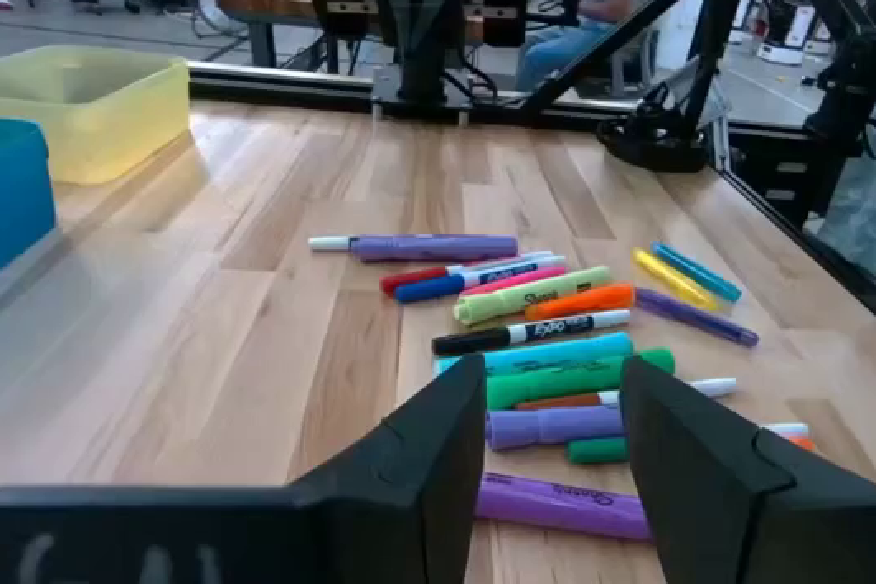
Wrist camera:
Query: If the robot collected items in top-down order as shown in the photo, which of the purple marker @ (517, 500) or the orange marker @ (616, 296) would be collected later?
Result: the purple marker
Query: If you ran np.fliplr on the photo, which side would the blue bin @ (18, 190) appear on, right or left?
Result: right
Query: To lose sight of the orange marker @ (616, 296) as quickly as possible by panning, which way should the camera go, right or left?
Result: left
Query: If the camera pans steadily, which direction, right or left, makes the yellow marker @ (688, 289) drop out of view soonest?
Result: left
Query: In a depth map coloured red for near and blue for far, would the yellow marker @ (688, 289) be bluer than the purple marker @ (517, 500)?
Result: yes
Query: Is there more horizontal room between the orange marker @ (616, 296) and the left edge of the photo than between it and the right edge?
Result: yes
